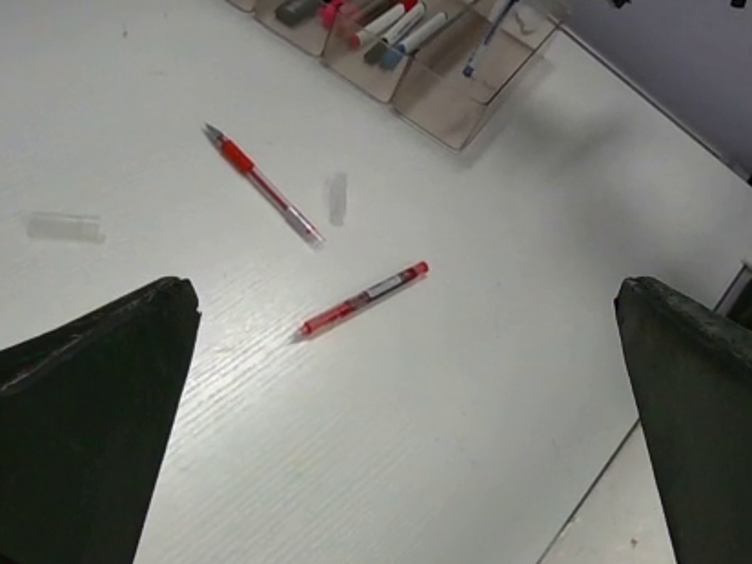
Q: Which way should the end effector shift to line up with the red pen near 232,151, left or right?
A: I'd say left.
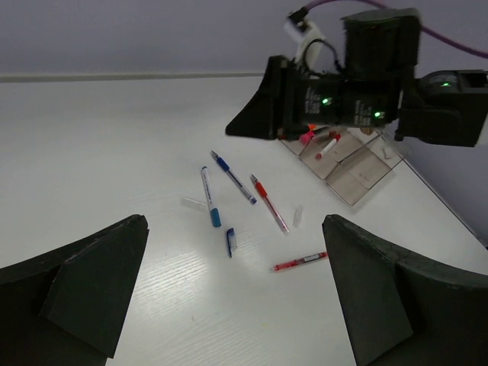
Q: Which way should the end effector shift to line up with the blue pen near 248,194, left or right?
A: I'd say right.
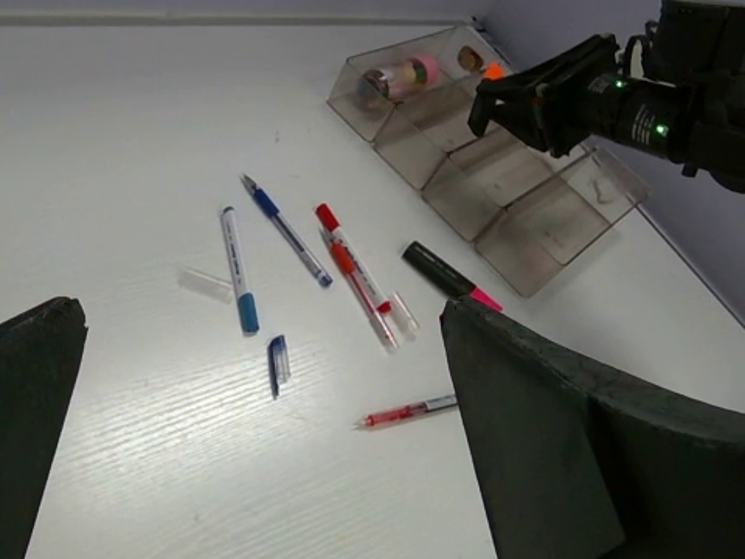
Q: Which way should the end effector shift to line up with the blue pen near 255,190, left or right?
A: I'd say left.
